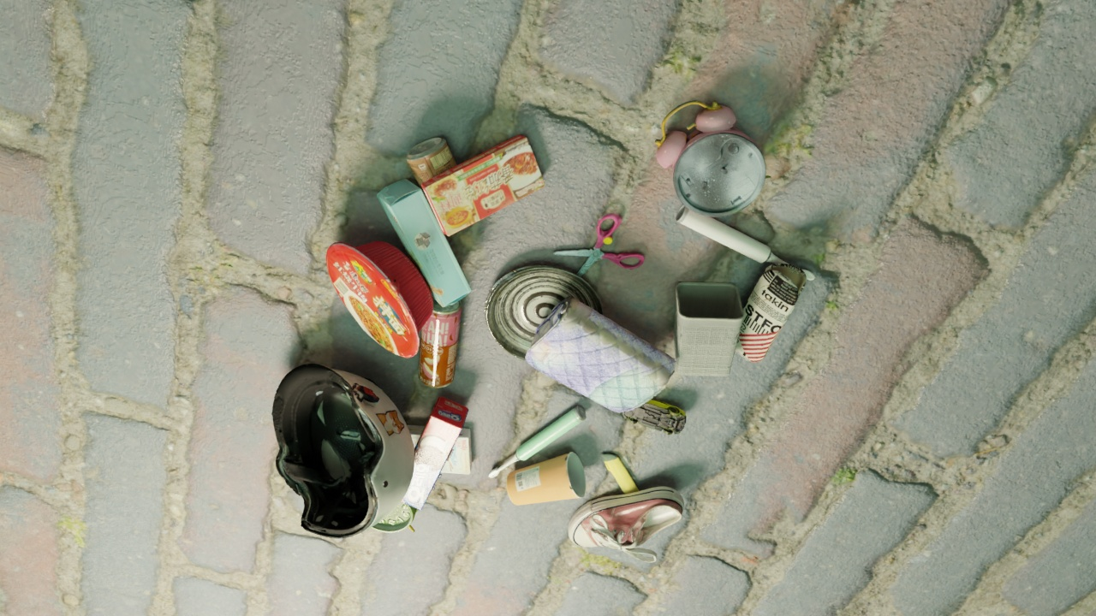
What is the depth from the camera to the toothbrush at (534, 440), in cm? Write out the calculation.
Opposite edges: (488, 477), (584, 409)
True size across the view ≈ 20.0 cm
Size in pixels = √((584 - 488)² + (477 - 409)²) = 118 px
Focal length ≈ 790 px
Distance from the camera = focal length × true size / size in pixels = 790 × 20.0 / 118 = 133.9 cm
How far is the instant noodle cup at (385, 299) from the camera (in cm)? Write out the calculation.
Opposite edges: (332, 244), (415, 355)
True size across the view ≈ 19.8 cm
Size in pixels = √((415 - 332)² + (355 - 244)²) = 139 px
Distance from the camera = focal length × true size / size in pixels = 790 × 19.8 / 139 = 112.5 cm
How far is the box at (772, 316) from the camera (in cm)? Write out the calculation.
Opposite edges: (790, 265), (744, 357)
True size across the view ≈ 15.0 cm
Size in pixels = √((790 - 744)² + (357 - 265)²) = 103 px
Distance from the camera = focal length × true size / size in pixels = 790 × 15.0 / 103 = 115.0 cm
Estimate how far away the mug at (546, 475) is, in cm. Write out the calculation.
Opposite edges: (507, 495), (584, 471)
True size across the view ≈ 13.7 cm
Size in pixels = √((584 - 507)² + (495 - 471)²) = 81 px
Distance from the camera = focal length × true size / size in pixels = 790 × 13.7 / 81 = 133.6 cm
